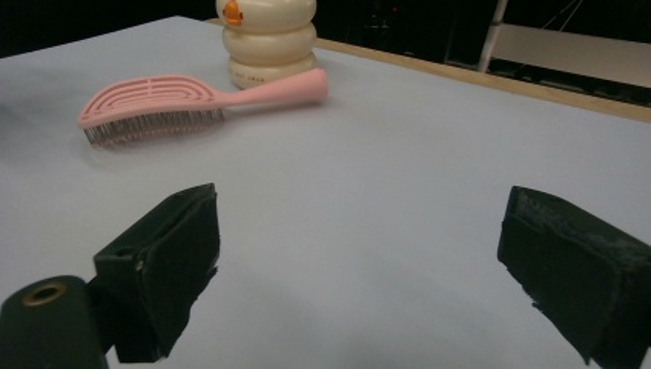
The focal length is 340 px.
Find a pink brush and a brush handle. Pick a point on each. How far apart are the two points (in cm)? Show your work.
Pink brush: at (161, 103), depth ≈ 28.4 cm
Brush handle: at (304, 86), depth ≈ 32.8 cm
Gap across the image ≈ 12.3 cm
Depth gap = 32.8 - 28.4 = 4.4 cm
Distance = √(gap across the image² + depth gap²) = √(12.3² + 4.4²) = 13.1 cm
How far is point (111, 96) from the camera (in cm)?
29.6
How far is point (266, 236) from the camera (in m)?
0.213
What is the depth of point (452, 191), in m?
0.246
